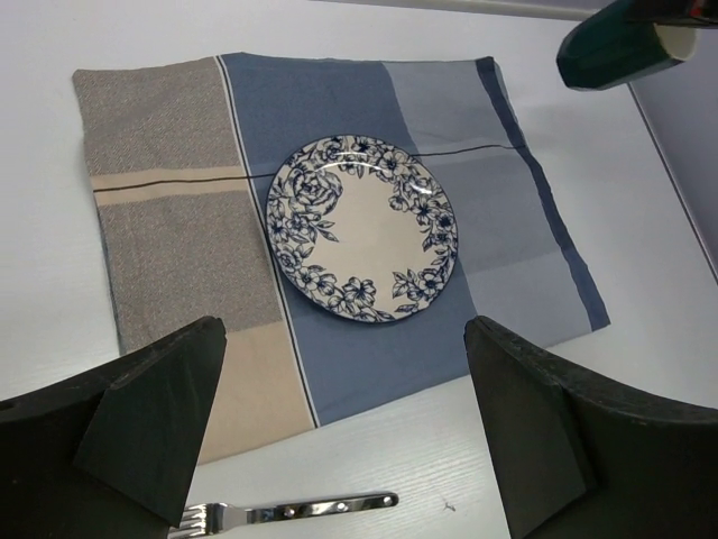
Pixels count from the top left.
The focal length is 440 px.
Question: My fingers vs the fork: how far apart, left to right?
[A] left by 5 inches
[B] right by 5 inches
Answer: A

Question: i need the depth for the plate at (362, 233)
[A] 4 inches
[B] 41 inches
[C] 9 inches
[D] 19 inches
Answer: D

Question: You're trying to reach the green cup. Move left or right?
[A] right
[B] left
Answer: A

